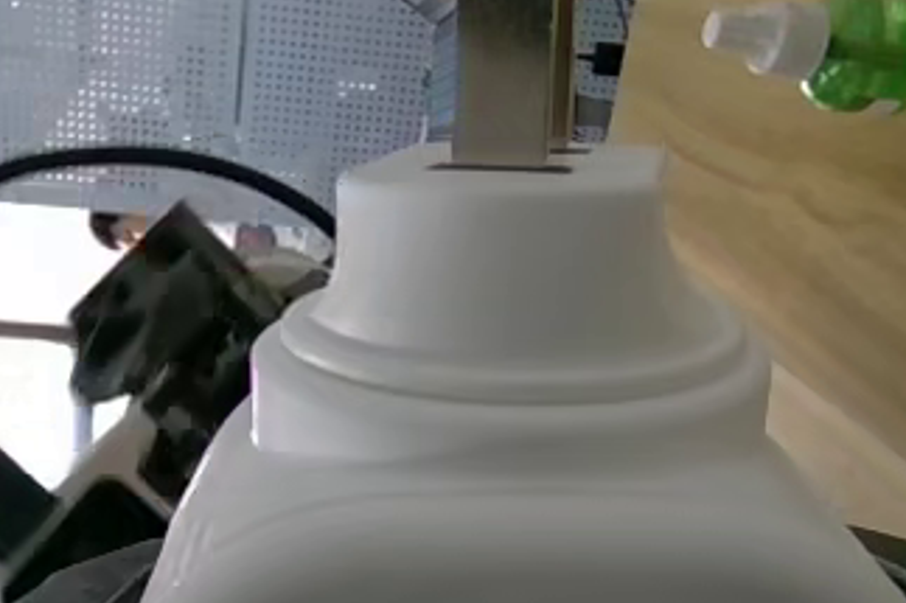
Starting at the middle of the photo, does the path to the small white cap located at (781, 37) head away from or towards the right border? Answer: towards
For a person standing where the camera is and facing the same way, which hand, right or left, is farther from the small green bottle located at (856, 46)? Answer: left
